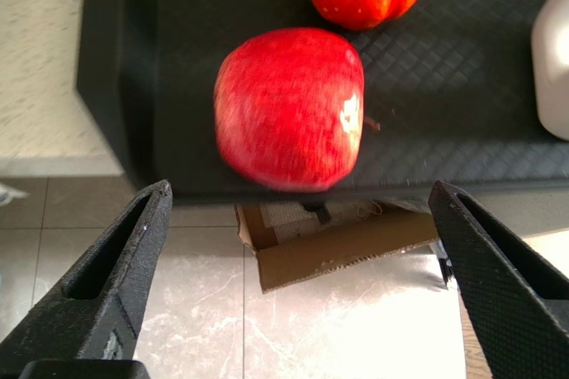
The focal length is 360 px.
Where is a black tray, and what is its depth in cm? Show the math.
Pixel: (463, 136)
Edges: (85, 101), (535, 101)
Apparent span = 535 - 85 = 450 px
Physical span ≈ 27.4 cm
Distance = focal length * physical span / apparent span = 360 * 27.4 / 450 = 21.9 cm
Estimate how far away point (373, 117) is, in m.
0.23
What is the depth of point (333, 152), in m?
0.16
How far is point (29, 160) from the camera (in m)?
0.24
